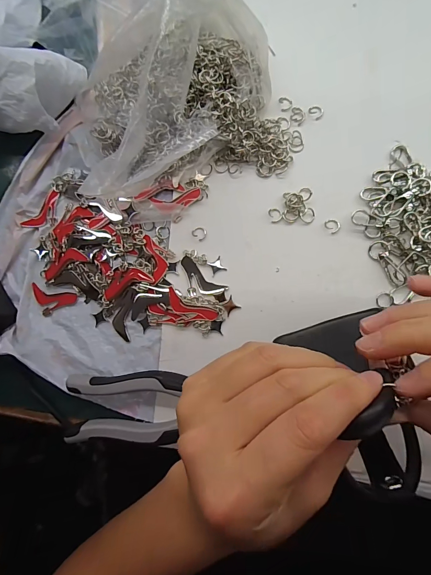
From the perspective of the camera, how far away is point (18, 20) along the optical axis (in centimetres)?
28.8

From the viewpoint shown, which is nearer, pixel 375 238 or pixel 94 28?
pixel 375 238

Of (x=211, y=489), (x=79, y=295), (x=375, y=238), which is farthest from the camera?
(x=79, y=295)

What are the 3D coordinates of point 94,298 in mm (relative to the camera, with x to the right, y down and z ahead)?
(-109, 10, 283)

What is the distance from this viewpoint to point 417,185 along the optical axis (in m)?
0.250

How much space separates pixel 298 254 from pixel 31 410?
10.75 inches

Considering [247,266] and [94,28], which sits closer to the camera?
[247,266]

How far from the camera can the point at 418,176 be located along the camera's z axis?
25.2 cm

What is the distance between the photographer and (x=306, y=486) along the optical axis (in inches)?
5.38

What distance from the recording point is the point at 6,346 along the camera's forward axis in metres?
0.266

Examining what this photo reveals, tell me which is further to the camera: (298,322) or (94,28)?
(94,28)

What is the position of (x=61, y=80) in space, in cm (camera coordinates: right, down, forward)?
(-13.6, -18.2, 27.3)

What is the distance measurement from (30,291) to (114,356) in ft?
0.333

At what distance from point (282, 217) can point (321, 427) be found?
0.191 metres

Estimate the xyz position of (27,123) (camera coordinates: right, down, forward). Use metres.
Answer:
(-0.163, -0.142, 0.269)

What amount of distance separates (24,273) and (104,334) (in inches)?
3.91

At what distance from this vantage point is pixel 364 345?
0.148 m

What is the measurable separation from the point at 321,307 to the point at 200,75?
22.0 centimetres

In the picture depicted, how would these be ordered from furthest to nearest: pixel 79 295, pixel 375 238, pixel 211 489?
1. pixel 79 295
2. pixel 375 238
3. pixel 211 489

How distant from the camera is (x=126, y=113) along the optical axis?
0.267m

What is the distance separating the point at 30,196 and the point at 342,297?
0.981ft

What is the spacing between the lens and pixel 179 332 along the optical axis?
271 millimetres

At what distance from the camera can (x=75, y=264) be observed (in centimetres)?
28.3
